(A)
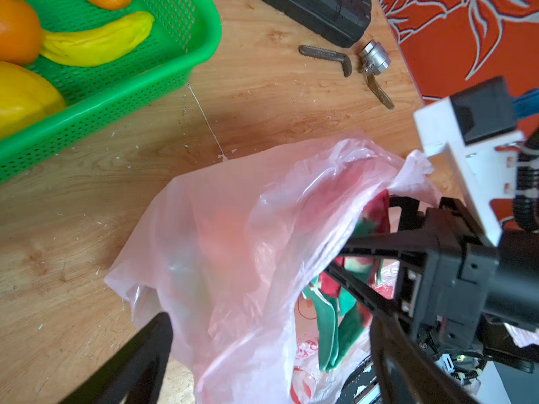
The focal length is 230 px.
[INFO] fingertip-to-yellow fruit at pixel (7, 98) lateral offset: left: 239 mm
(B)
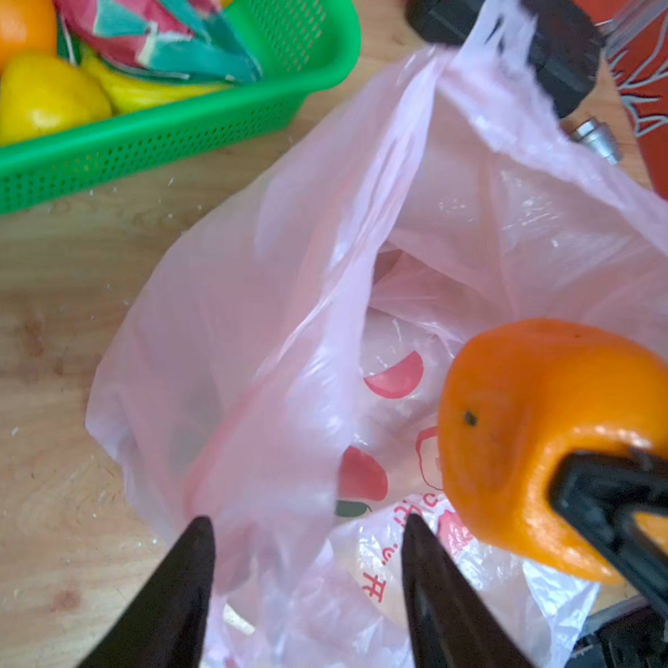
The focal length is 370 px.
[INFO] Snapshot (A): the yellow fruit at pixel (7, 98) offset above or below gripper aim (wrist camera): up: 68 mm
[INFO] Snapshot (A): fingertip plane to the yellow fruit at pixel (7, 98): 166 mm
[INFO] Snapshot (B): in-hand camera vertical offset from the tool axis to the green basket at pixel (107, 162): up: 61 mm
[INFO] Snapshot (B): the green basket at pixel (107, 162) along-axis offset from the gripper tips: 240 mm
